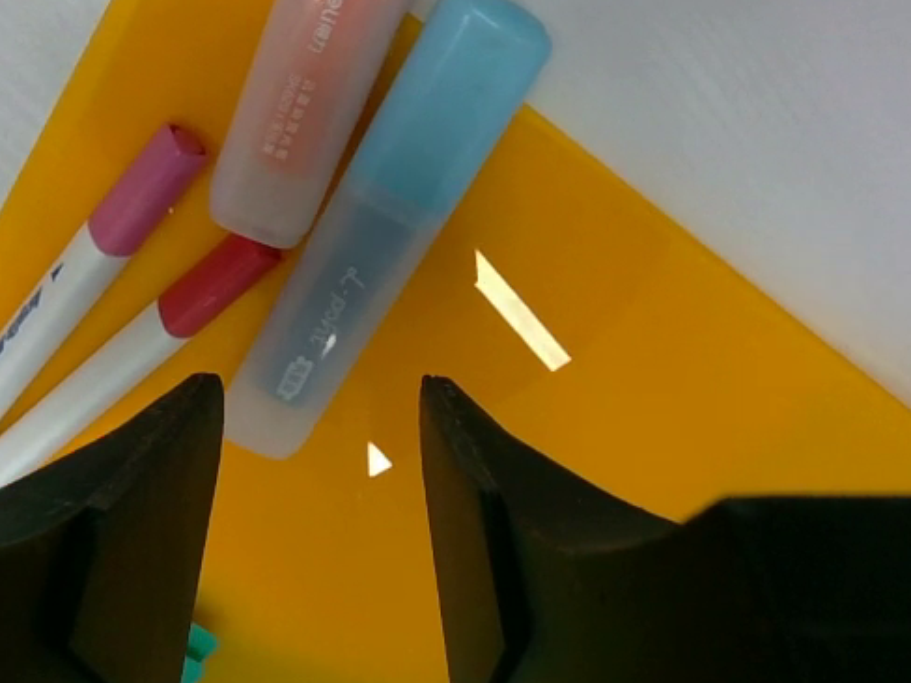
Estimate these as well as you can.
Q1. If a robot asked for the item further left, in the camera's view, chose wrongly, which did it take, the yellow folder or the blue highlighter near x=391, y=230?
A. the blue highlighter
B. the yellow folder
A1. B

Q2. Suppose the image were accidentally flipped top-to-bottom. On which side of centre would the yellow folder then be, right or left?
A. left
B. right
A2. B

